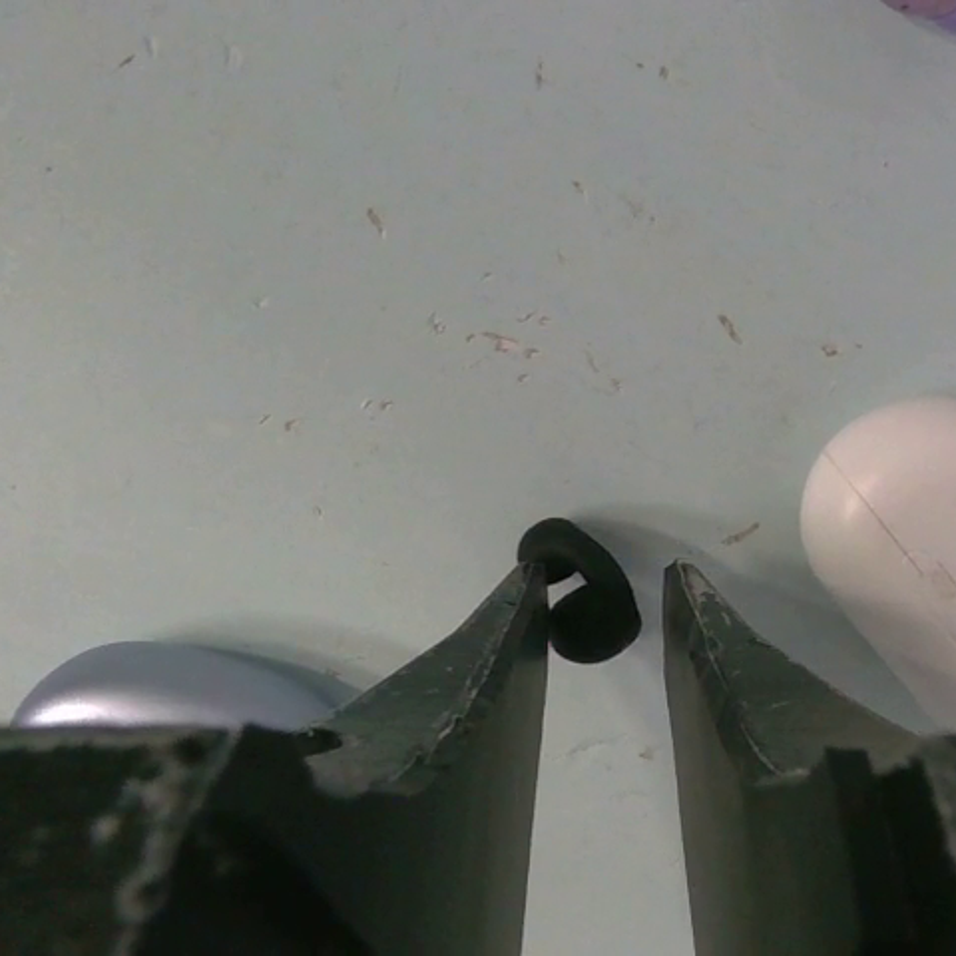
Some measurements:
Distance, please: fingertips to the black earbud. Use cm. about 1.0 centimetres
